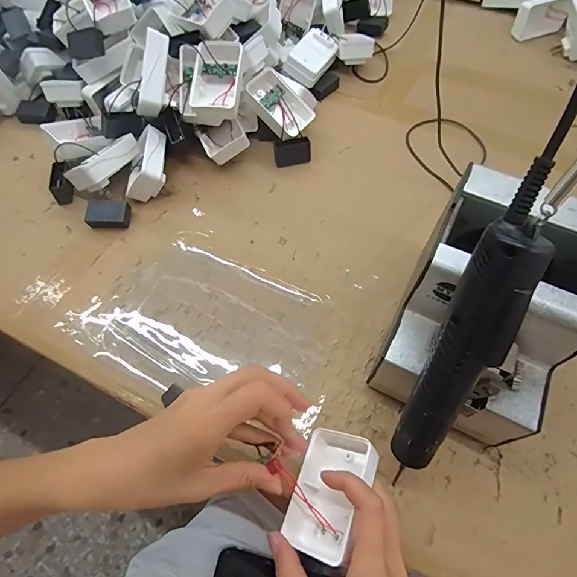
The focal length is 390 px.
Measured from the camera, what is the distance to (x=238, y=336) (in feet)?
1.349

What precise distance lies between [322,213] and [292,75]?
250 mm

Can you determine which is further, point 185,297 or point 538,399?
point 185,297

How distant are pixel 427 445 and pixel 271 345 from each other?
0.176 meters

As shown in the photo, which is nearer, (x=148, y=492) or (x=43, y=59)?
(x=148, y=492)

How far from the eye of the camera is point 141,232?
48.1 centimetres

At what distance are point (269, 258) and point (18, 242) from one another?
30.4 centimetres

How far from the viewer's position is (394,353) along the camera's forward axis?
1.044 feet

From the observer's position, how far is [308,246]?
0.468 meters

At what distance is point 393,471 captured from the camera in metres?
0.344

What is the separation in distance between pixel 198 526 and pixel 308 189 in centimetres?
45.5

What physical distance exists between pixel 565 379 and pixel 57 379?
4.150 feet

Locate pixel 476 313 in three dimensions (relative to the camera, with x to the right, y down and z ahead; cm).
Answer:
(11.4, 1.5, 23.6)

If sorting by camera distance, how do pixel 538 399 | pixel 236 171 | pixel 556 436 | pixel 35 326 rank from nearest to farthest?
1. pixel 538 399
2. pixel 556 436
3. pixel 35 326
4. pixel 236 171

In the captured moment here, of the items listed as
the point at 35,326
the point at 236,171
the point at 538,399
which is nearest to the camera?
the point at 538,399

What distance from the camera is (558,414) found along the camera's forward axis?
0.374 m

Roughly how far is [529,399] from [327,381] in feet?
0.556

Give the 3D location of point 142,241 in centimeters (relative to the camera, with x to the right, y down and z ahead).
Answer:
(-17.7, -5.6, 47.1)

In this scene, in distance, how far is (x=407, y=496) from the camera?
336mm

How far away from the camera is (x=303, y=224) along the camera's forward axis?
484 mm

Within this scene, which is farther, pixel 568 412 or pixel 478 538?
pixel 568 412

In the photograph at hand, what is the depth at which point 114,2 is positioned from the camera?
53.9 centimetres

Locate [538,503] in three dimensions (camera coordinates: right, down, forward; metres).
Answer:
(0.214, 0.184, 0.334)
